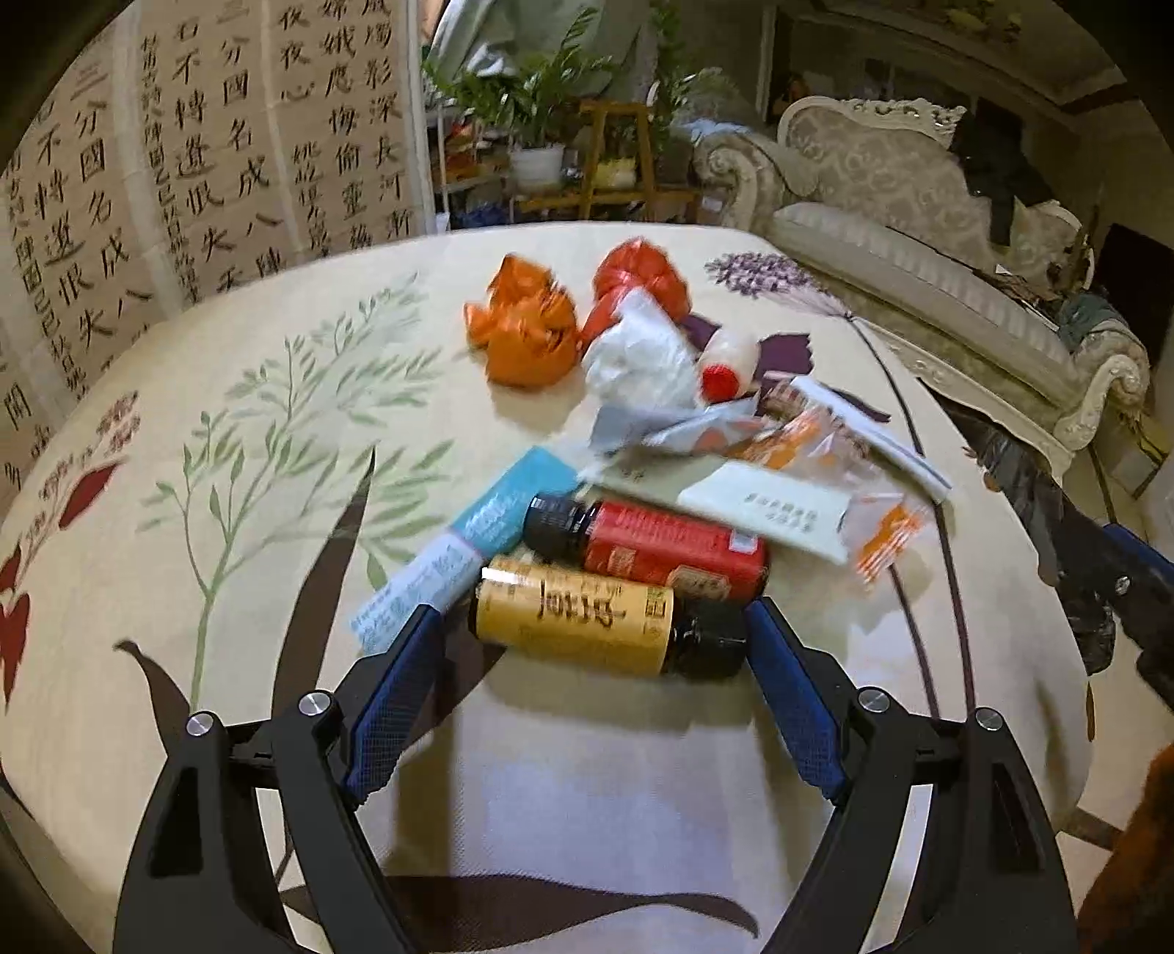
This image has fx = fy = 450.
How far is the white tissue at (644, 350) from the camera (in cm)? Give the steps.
True size ≈ 4.0 cm
Edge pixels: (583, 358), (690, 345)
Size in pixels = √((690 - 583)² + (358 - 345)²) = 108 px
Distance = focal length × true size / size in pixels = 450 × 4.0 / 108 = 16.7 cm
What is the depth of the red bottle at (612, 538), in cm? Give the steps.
True size ≈ 7.0 cm
Edge pixels: (524, 518), (767, 574)
Size in pixels = √((767 - 524)² + (574 - 518)²) = 249 px
Distance = focal length × true size / size in pixels = 450 × 7.0 / 249 = 12.7 cm
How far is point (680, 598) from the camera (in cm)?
11.3
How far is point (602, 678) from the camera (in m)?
0.116
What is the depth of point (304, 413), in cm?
19.0
